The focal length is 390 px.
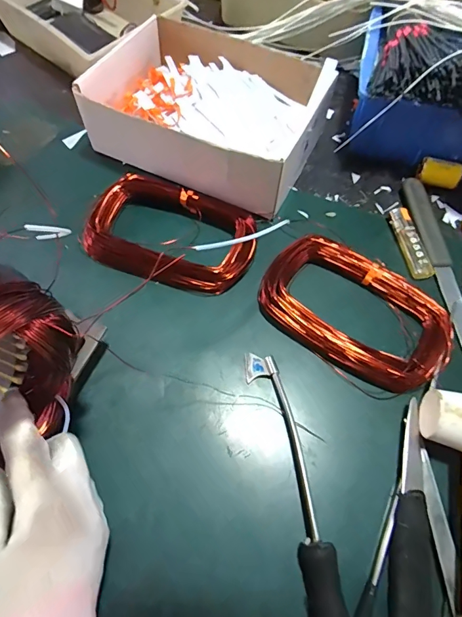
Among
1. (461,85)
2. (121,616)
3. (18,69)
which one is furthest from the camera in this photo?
(18,69)

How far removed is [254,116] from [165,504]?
416mm

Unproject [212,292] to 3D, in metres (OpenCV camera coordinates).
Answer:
(-0.018, -0.016, 0.394)

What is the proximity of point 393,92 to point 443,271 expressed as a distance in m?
0.194

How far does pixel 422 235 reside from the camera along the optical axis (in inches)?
16.82

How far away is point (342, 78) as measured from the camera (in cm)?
57.1

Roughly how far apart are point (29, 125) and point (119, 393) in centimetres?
38.1

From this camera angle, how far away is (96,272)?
402 millimetres

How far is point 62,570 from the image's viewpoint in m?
0.202

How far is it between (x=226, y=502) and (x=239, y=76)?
474 mm

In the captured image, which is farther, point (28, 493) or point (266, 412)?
point (266, 412)

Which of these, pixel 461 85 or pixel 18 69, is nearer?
pixel 461 85

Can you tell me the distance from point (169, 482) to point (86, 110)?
15.09 inches

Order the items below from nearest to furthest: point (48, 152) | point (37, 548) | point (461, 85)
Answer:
point (37, 548)
point (461, 85)
point (48, 152)

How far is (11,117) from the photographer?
1.689 feet

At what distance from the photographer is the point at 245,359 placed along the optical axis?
1.184 ft

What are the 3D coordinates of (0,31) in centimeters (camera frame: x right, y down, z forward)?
(-33.9, -40.5, 58.6)

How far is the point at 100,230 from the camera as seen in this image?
0.409 meters

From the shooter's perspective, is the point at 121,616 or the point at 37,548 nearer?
the point at 37,548

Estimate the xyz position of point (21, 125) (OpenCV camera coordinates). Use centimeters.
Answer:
(-26.7, -23.2, 50.6)

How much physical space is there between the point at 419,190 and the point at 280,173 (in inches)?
7.41

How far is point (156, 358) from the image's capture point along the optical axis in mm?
359

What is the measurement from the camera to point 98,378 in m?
0.351
